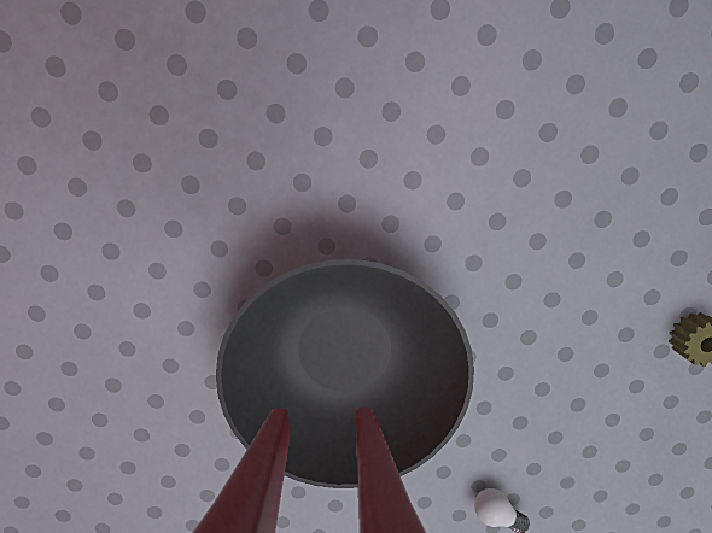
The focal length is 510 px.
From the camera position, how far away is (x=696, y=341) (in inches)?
12.79

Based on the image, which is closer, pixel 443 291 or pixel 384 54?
pixel 384 54

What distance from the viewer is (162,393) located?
1.120 feet

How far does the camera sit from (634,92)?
0.29 m

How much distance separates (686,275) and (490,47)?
0.635 ft

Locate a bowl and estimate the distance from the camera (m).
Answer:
(346, 364), 0.335 m

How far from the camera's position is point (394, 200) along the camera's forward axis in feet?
1.01

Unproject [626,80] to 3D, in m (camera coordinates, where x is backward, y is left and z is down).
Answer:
(-0.292, -0.155, -0.107)

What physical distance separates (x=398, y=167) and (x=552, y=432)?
0.718 feet

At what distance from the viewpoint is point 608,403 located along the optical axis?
0.36 metres

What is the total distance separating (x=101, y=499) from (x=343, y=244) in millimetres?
258

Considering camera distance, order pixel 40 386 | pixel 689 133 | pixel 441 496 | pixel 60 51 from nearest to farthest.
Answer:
pixel 60 51 → pixel 689 133 → pixel 40 386 → pixel 441 496

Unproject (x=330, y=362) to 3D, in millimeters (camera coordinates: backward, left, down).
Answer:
(-334, 17, 63)

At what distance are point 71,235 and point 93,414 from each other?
12.5cm

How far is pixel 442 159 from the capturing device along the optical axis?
0.30 metres

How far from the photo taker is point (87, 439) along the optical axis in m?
0.35

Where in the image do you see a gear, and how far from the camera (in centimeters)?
(700,339), 32.5 centimeters

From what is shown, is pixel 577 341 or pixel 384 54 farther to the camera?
pixel 577 341

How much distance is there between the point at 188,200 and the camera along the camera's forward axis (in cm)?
30.4

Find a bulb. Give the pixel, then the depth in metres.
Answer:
(500, 511), 0.351 metres
